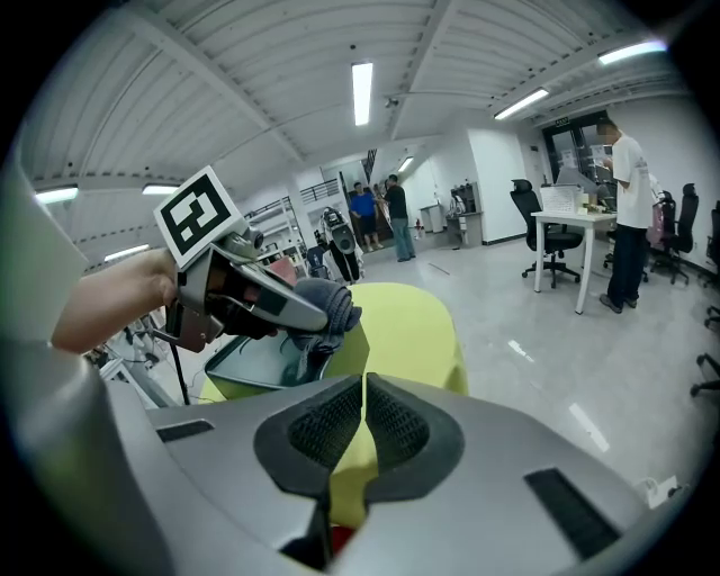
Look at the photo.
Is the camera more than 0.5 metres away from the dark tray near (263, 356)? True or false?
false
Is the camera more than 0.24 metres away from point (424, 293)? True or false?
true
Is the camera more than 0.81 metres away from point (396, 323)? True or false?
false
Is the camera more than 1 metre away from point (402, 203)? True or false?
true
